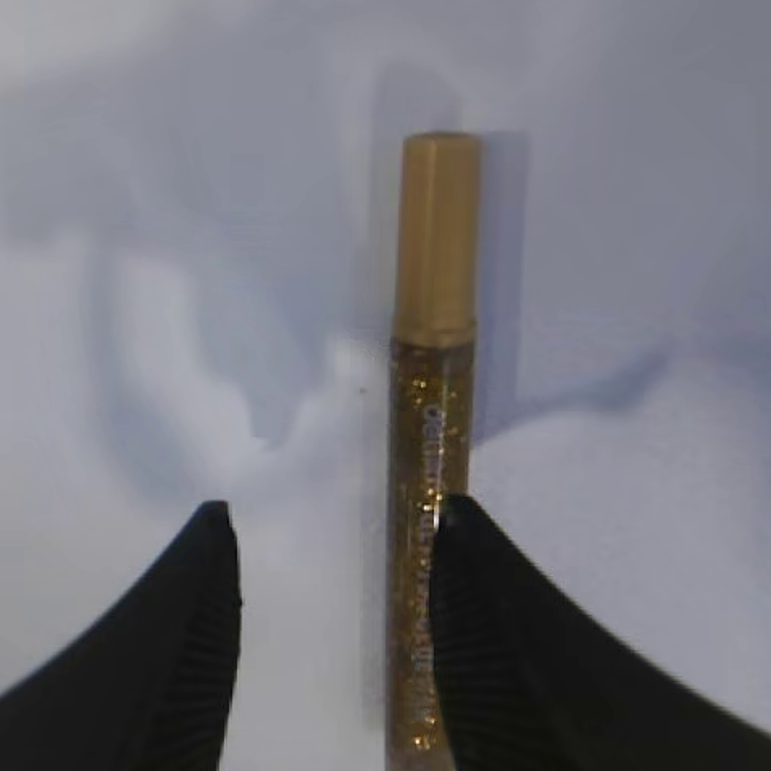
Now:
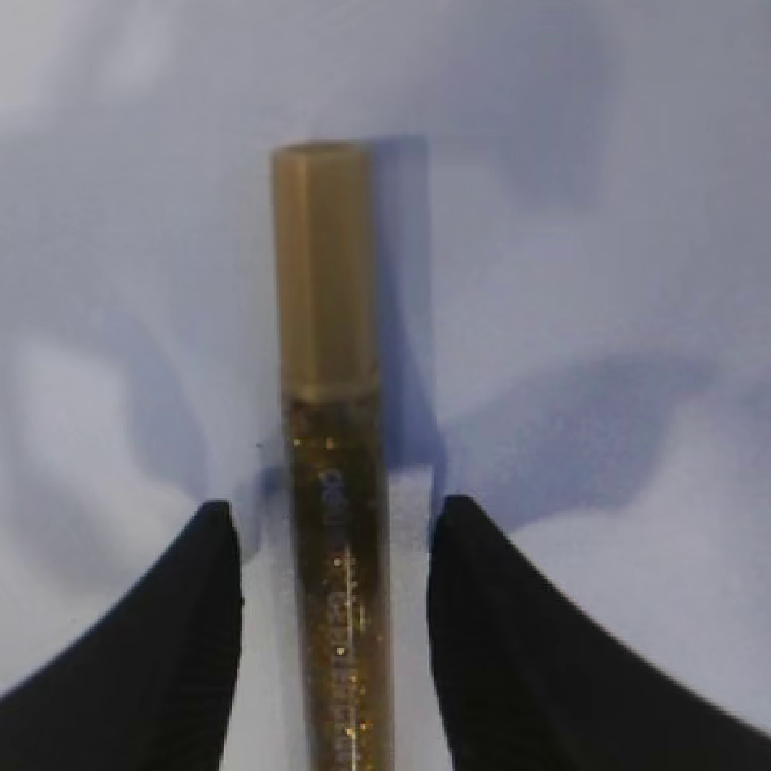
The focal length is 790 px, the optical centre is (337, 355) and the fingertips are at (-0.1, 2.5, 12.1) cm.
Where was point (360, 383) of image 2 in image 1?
[459, 334]
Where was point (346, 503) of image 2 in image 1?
[442, 437]
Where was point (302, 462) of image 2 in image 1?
[406, 397]
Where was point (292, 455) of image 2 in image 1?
[398, 393]
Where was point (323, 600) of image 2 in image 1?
[416, 521]
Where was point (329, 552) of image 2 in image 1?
[425, 478]
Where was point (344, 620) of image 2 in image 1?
[431, 533]
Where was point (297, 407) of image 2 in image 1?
[406, 349]
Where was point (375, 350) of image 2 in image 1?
[473, 309]
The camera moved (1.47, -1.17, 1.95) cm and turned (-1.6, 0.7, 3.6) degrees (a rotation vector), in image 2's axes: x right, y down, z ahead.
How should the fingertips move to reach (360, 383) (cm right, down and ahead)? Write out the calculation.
In image 1: (459, 334)
Lens distortion: small
With the camera's turn undone = (459, 334) rotated by (1.6, -0.7, -3.6) degrees = (447, 305)
Shift in x = 447 - 360 = 87 px
Pixels from centre = 447 - 337 = 110 px
Depth = (focal length * move right - pixels from centre * move ahead) / shift = (790 * 1.47 - 110 * 1.95) / 87 = (1161.3 - 214.5) / 87 = 946.8 / 87 = 10.9 cm
Right of the camera = (x - centre x) * depth / focal length = (360 - 337) * 10.9 / 790 = 0.3 cm
Down from the camera = (y - centre y) * depth / focal length = (383 - 355) * 10.9 / 790 = 0.4 cm
Offset = (right, down, depth) - fingertips = (0.3, 0.4, 10.9) - (-0.1, 2.5, 12.1) = (0.4, -2.1, -1.2) cm
Would the fingertips close on that exact spot? no
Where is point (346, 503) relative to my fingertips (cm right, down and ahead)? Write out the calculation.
In image 1: (442, 437)
Lens distortion: small
With the camera's turn undone = (442, 437) rotated by (1.6, -0.7, -3.6) degrees = (436, 408)
Shift in y = 408 - 503 = -95 px
Pixels from centre = 408 - 355 = 53 px
Depth = (focal length * move down - pixels from centre * move ahead) / shift = (790 * (-1.17) - 53 * 1.95) / (-95) = (-924.3 - 103.35) / (-95) = -1027.65 / (-95) = 10.8 cm
Right of the camera = (x - centre x) * depth / focal length = (346 - 337) * 10.8 / 790 = 0.1 cm
Down from the camera = (y - centre y) * depth / focal length = (503 - 355) * 10.8 / 790 = 2.0 cm
Offset = (right, down, depth) - fingertips = (0.1, 2.0, 10.8) - (-0.1, 2.5, 12.1) = (0.2, -0.5, -1.3) cm
Would the fingertips close on that exact spot? maybe
